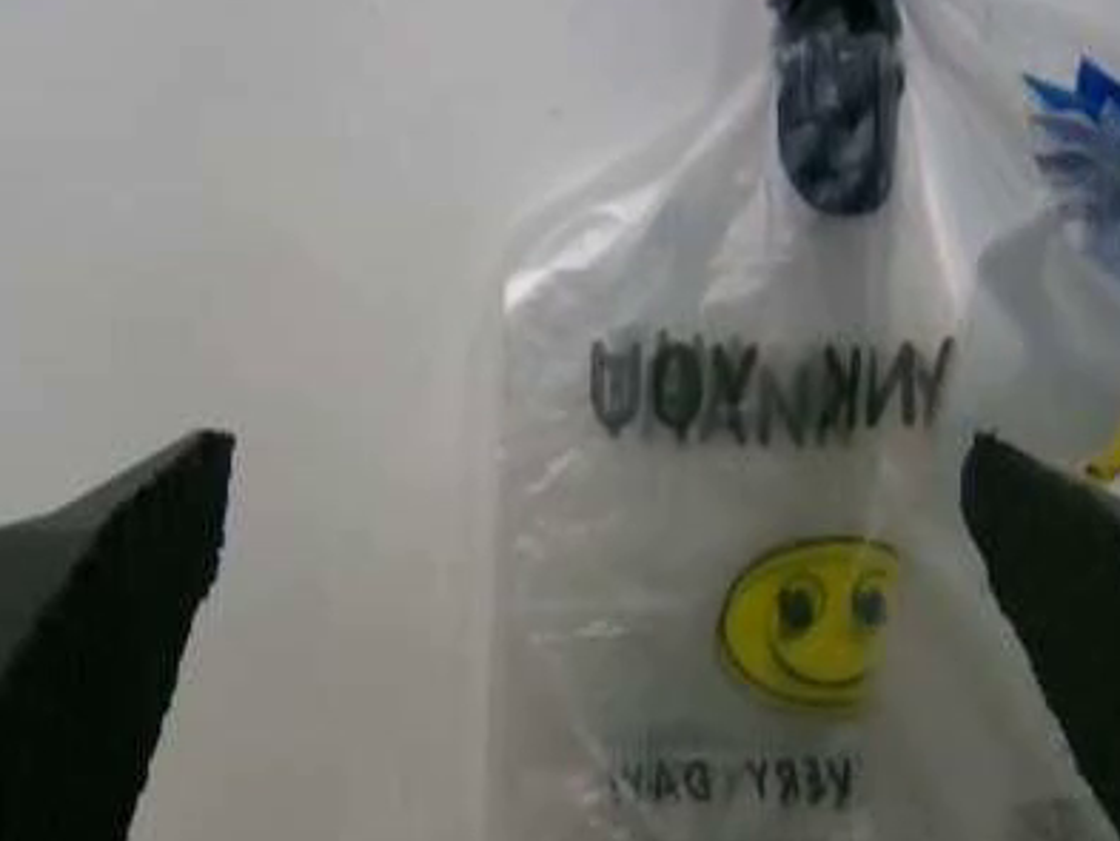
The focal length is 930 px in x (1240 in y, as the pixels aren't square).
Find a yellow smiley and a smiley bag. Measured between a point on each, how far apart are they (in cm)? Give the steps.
Yellow smiley: at (802, 614), depth ≈ 44.7 cm
Smiley bag: at (802, 839), depth ≈ 44.2 cm
Offset across the image ≈ 8.0 cm
Depth offset = 44.7 − 44.2 = 0.5 cm
Straight-line distance = √(offset across the image² + depth offset²) = √(8.0² + 0.5²) = 8.0 cm
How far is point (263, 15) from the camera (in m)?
0.405
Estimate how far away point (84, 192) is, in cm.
39.4
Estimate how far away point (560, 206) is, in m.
0.442
